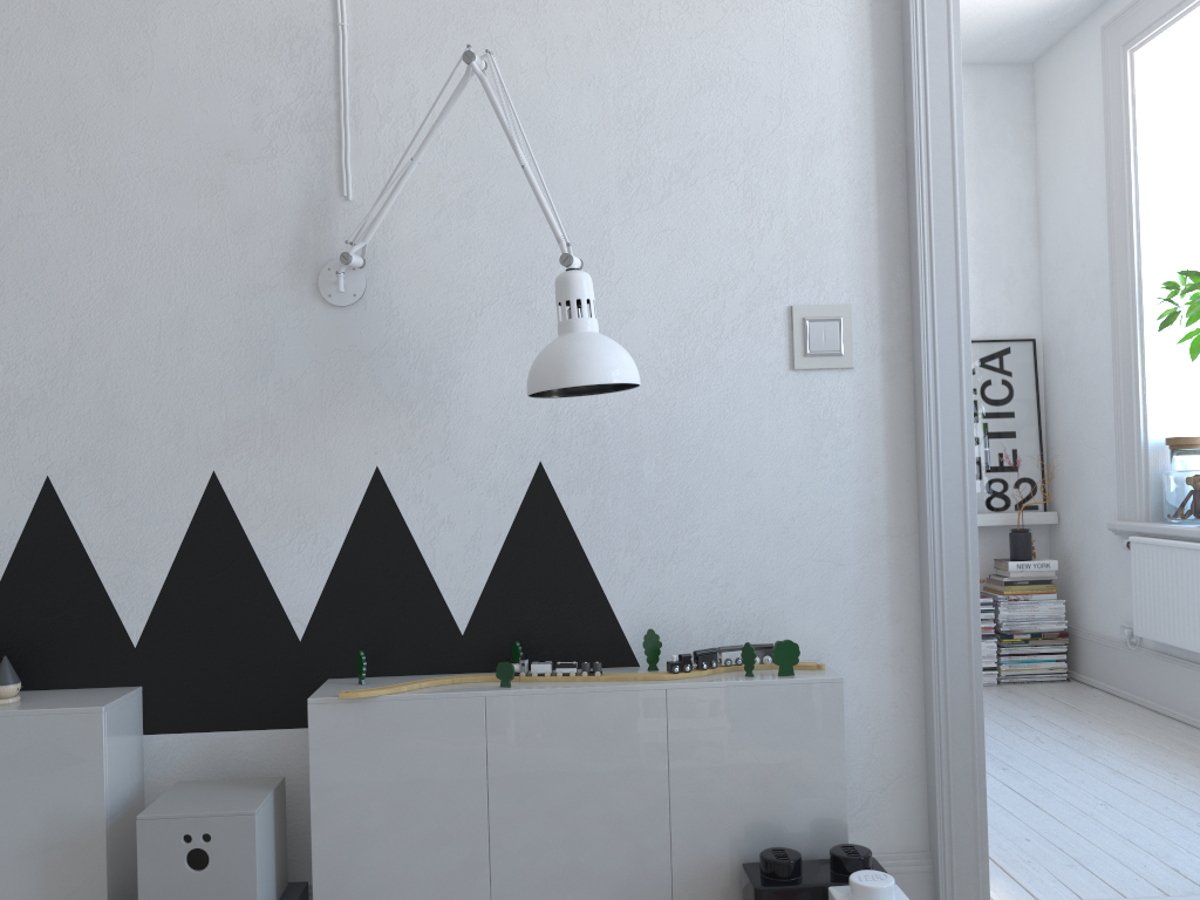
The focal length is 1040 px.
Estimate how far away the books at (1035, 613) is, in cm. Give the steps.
Endpoints: (995, 616), (1065, 614)
Real size ≈ 32.4 cm
Apparent size = √((1065 - 995)² + (616 - 614)²) = 70 px
Distance from the camera = focal length × real size / apparent size = 1040 × 32.4 / 70 = 481.4 cm
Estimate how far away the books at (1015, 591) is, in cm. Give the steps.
Endpoints: (983, 590), (1057, 591)
Real size ≈ 34.3 cm
Apparent size = √((1057 - 983)² + (591 - 590)²) = 74 px
Distance from the camera = focal length × real size / apparent size = 1040 × 34.3 / 74 = 482.1 cm
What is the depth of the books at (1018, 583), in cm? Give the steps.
Endpoints: (986, 580), (1055, 581)
Real size ≈ 32.0 cm
Apparent size = √((1055 - 986)² + (581 - 580)²) = 69 px
Distance from the camera = focal length × real size / apparent size = 1040 × 32.0 / 69 = 482.3 cm
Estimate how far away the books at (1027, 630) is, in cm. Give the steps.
Endpoints: (995, 631), (1066, 628)
Real size ≈ 32.7 cm
Apparent size = √((1066 - 995)² + (631 - 628)²) = 71 px
Distance from the camera = focal length × real size / apparent size = 1040 × 32.7 / 71 = 479.0 cm
